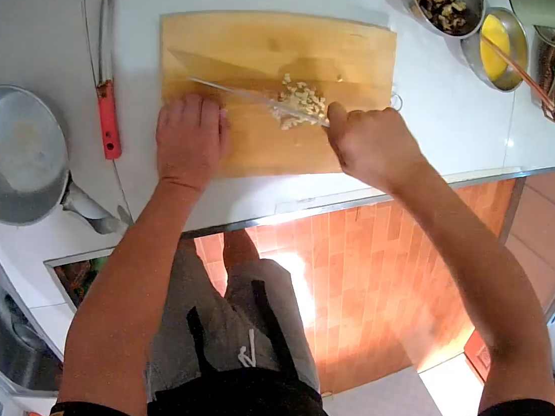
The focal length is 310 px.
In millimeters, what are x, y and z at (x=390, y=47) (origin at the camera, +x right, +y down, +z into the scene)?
(171, -251, 406)

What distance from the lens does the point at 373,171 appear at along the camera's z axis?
0.326 meters

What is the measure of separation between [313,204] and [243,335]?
279mm

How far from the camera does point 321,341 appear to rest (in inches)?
76.67

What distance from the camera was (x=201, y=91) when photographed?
36.2 cm

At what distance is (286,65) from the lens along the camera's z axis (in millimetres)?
393

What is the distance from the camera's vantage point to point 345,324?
1.884 metres

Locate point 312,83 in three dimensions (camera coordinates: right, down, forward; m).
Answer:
(0.049, -0.178, 0.412)

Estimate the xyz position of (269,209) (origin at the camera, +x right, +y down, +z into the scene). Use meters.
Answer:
(-0.013, 0.003, 0.515)

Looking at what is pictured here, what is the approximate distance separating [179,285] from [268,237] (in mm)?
761

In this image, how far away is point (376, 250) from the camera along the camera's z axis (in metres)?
1.603

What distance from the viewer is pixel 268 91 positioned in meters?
0.408

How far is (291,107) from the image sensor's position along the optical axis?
422mm

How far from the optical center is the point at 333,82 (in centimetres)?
41.7

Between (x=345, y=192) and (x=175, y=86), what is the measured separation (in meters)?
0.341

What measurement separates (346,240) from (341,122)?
4.150 ft
